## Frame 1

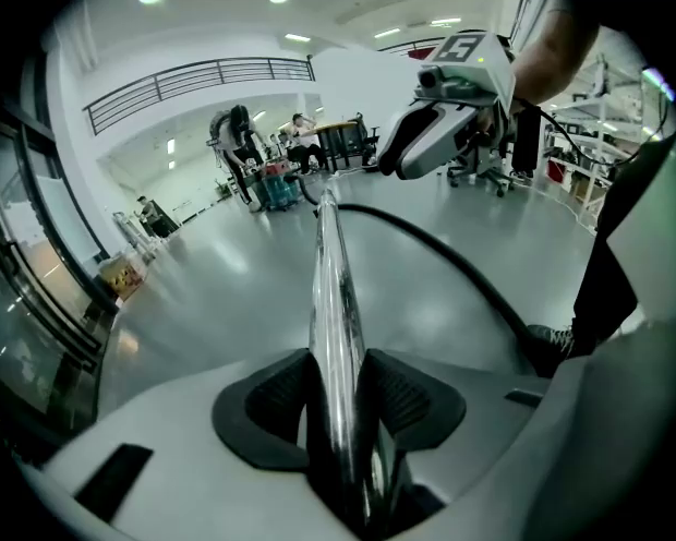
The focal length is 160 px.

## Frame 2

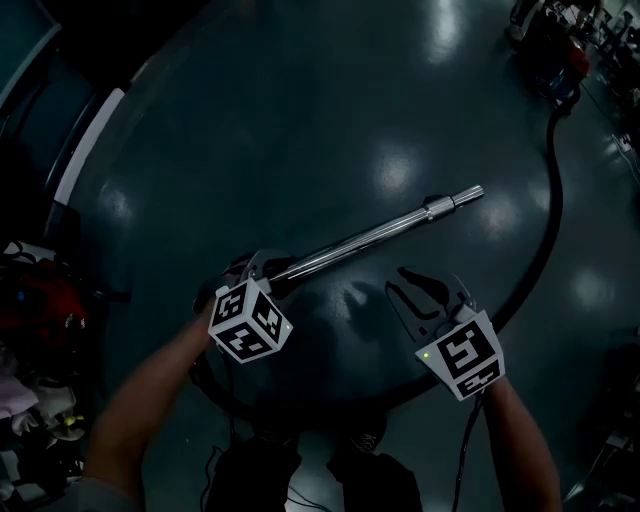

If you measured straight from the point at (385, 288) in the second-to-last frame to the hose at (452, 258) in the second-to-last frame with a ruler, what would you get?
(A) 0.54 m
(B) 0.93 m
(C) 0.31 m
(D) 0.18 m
(C) 0.31 m
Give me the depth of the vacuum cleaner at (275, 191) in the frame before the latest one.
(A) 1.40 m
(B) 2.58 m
(A) 1.40 m
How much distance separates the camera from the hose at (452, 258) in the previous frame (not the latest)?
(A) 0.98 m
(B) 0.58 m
(B) 0.58 m
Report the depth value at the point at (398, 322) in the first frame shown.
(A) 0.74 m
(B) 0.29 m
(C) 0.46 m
(C) 0.46 m
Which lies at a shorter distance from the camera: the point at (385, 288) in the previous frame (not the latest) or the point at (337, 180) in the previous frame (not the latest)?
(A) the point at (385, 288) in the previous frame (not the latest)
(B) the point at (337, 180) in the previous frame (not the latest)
(A) the point at (385, 288) in the previous frame (not the latest)
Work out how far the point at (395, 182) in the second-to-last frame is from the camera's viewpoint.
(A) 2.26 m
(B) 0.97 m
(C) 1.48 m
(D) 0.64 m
(C) 1.48 m
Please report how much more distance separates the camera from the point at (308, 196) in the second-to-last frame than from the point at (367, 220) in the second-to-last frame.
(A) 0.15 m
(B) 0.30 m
(B) 0.30 m
